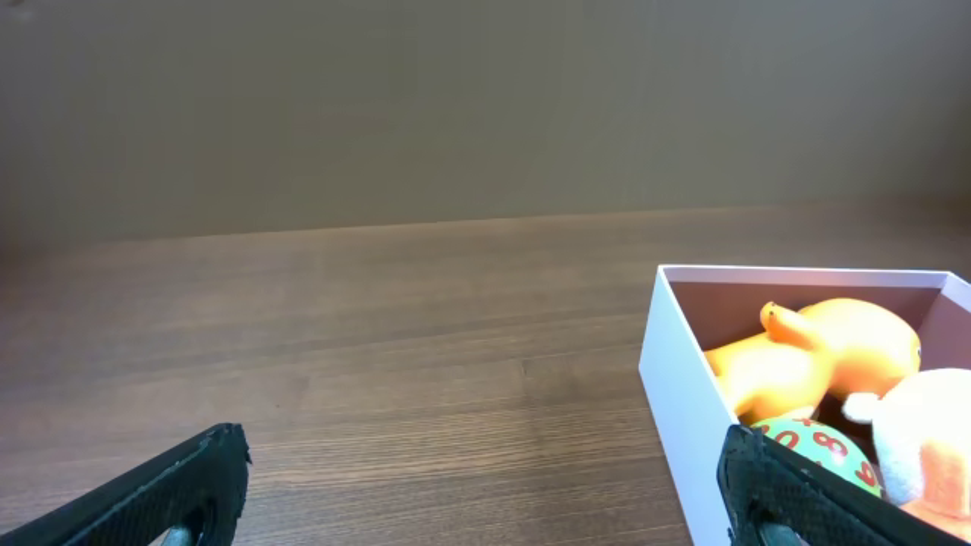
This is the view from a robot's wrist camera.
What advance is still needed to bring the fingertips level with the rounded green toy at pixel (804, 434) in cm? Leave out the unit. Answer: 11.2
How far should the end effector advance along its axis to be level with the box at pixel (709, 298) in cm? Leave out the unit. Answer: 22.7
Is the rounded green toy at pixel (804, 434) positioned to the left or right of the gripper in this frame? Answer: right
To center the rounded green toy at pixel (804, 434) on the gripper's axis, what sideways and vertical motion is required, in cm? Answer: right 15.8 and down 10.5
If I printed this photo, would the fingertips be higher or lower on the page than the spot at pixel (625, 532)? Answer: higher
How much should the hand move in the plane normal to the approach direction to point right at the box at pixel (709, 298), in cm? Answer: right 15.3 and down 9.1
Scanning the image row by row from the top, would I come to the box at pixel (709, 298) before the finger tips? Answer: yes
